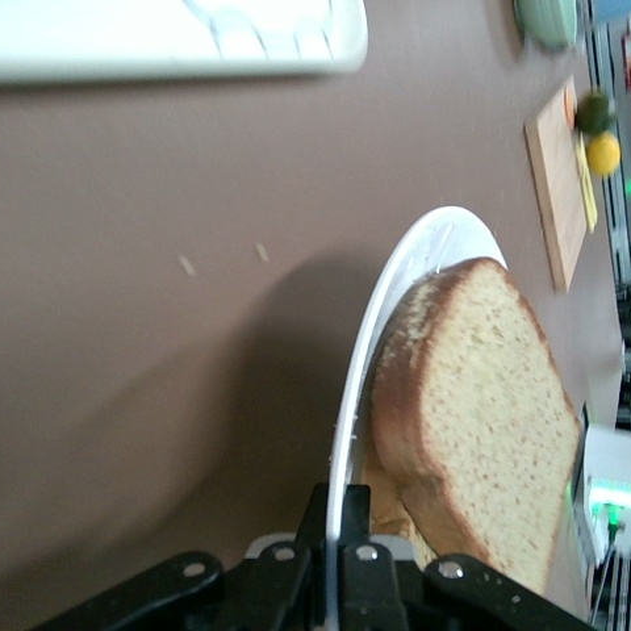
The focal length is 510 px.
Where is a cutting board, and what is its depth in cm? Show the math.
Location: (548, 132)
Edges: (549, 102), (566, 291)
Size in pixels = sqrt((566 - 549)^2 + (291 - 102)^2) = 190 px
True size: about 26.6 cm
Distance = focal length * true size / size in pixels = 510 * 26.6 / 190 = 71.4 cm
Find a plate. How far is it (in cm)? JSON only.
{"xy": [447, 237], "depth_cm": 22.3}
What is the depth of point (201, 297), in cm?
20.1
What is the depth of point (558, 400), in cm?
24.2
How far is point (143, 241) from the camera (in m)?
0.181
